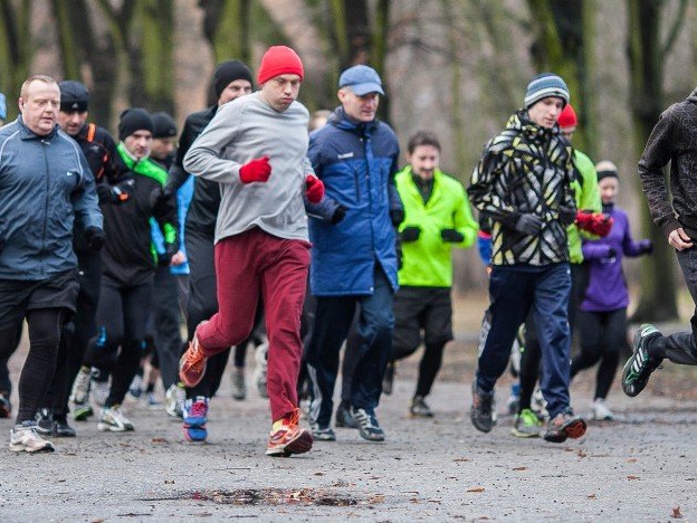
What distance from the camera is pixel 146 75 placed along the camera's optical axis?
48.5 metres

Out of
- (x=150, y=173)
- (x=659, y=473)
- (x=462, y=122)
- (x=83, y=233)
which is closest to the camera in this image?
(x=659, y=473)

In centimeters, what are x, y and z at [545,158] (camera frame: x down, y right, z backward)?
(-63, 119, -1980)

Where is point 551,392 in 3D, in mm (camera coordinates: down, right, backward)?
(775, 1197, -19301)

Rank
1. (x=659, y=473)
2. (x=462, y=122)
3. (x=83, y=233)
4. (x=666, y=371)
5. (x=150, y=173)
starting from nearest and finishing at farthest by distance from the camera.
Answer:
(x=659, y=473)
(x=83, y=233)
(x=150, y=173)
(x=666, y=371)
(x=462, y=122)

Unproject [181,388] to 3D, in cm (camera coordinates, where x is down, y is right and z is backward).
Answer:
(91, -120, -2356)

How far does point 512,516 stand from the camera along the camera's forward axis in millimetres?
13142

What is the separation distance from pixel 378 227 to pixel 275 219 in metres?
2.21

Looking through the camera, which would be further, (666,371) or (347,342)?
(666,371)

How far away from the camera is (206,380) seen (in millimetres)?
19463

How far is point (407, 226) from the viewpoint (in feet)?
80.8

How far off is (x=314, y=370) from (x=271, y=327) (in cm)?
281

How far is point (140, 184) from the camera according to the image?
74.3ft

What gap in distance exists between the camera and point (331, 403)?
793 inches

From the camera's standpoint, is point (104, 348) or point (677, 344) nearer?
point (677, 344)

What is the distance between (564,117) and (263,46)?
40.1 meters

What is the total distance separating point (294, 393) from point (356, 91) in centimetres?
275

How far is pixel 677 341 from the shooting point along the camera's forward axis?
17077 mm

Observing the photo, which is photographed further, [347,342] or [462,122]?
[462,122]

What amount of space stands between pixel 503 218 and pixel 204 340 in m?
2.21

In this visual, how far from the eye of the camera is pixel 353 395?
2017cm

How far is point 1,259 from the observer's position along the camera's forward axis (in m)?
18.3

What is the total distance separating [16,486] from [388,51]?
34.4 m
